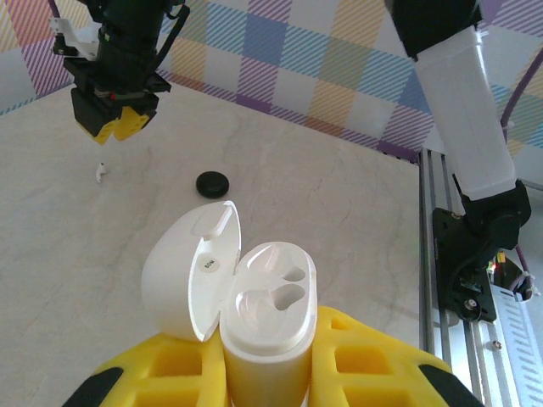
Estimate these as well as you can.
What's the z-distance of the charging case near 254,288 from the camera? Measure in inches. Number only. 3.1
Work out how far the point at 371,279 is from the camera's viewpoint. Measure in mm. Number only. 436
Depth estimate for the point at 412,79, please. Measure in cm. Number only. 65.7
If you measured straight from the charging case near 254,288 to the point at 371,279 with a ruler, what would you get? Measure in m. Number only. 0.390
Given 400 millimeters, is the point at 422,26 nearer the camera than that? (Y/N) Y
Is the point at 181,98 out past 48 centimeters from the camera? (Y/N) Y
